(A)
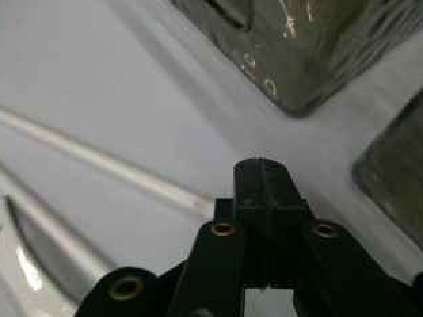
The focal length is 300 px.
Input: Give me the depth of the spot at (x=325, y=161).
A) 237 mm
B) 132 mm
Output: B)
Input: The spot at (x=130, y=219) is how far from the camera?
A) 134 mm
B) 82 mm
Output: A)
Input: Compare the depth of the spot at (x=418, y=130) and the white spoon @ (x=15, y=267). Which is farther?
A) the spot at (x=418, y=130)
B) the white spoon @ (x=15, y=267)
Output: B)
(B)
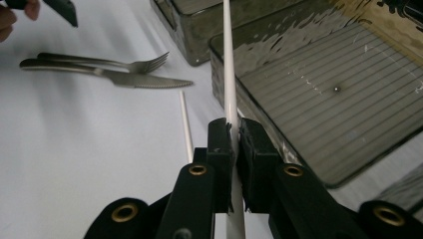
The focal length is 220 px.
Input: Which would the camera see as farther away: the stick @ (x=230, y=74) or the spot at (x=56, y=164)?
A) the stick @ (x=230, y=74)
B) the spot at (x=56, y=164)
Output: B)
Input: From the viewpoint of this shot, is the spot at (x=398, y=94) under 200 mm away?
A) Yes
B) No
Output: B)
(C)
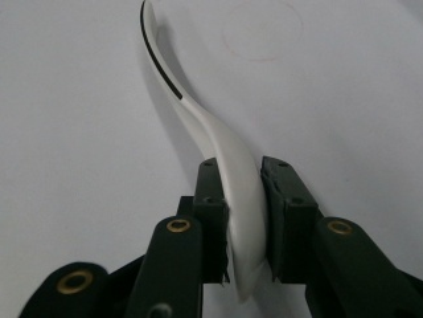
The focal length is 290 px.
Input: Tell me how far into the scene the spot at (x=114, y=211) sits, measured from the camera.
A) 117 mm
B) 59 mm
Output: A)
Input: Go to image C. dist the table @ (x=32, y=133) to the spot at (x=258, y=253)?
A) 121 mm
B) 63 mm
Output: A)
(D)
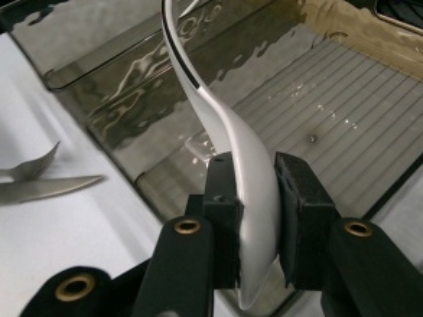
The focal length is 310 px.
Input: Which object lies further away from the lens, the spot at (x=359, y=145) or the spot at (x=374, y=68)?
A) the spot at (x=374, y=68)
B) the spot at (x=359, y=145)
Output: A)
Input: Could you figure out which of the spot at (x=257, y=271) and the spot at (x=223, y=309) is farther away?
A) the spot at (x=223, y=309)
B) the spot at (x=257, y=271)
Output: A)
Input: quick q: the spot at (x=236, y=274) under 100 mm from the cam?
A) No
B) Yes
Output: B)
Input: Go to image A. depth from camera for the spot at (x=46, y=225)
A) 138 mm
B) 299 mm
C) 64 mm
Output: A)
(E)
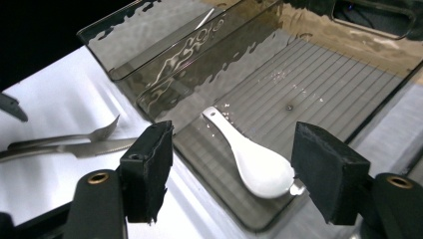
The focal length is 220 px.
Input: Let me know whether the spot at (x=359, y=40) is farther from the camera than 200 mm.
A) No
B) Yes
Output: B)
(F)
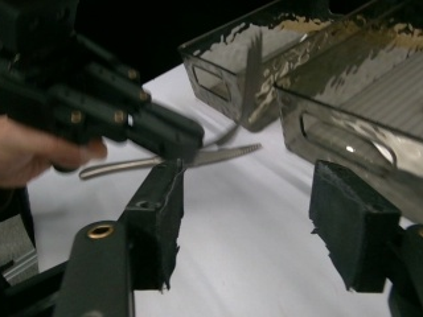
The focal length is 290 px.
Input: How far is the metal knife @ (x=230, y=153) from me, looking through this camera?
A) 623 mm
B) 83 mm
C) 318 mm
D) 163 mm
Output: C)
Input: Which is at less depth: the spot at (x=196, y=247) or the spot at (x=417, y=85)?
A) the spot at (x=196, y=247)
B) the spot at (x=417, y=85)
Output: A)
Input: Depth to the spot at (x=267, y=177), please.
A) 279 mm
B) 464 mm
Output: A)
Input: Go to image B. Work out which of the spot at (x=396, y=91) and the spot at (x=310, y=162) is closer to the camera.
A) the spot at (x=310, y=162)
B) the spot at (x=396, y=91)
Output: A)
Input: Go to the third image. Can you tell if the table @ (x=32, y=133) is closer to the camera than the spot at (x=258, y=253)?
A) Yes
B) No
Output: B)
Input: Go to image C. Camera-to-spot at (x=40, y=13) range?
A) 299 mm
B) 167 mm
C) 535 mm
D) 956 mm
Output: B)
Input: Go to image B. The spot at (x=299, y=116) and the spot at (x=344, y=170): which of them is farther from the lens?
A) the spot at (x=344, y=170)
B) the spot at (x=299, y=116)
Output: B)
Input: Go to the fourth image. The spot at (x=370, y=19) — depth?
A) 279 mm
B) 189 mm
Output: A)
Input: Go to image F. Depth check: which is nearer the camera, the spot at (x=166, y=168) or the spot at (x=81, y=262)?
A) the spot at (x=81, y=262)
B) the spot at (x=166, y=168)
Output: A)
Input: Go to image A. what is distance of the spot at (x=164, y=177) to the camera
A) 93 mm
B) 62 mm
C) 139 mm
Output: C)
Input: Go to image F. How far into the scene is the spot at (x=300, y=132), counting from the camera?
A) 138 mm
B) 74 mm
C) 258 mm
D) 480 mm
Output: C)
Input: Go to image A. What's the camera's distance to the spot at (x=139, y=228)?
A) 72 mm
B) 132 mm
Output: B)
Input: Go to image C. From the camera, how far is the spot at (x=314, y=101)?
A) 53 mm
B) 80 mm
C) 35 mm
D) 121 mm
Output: D)
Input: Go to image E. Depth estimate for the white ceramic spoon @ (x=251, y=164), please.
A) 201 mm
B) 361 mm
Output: A)
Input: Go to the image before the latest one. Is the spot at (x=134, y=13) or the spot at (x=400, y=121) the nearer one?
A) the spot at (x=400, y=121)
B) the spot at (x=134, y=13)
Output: A)
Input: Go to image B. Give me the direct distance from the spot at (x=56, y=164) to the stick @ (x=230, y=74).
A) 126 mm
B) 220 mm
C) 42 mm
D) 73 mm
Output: B)
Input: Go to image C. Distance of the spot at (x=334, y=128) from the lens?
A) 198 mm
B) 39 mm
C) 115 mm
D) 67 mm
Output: C)
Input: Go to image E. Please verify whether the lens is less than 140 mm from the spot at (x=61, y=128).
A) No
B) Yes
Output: A)
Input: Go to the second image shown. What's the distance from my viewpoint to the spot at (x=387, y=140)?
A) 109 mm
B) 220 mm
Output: B)
